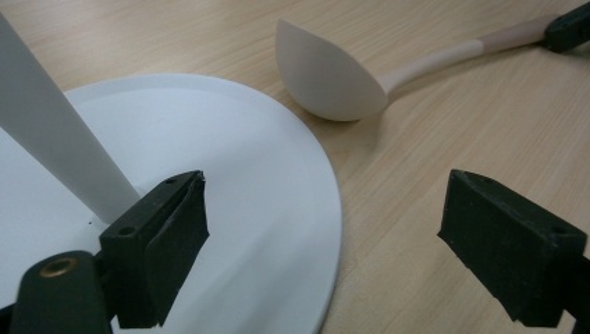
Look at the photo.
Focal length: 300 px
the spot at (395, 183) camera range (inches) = 6.5
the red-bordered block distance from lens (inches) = Red-bordered block not visible.
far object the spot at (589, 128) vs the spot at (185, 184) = spot at (589, 128)
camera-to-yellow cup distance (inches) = Not in view.
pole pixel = (59, 146)
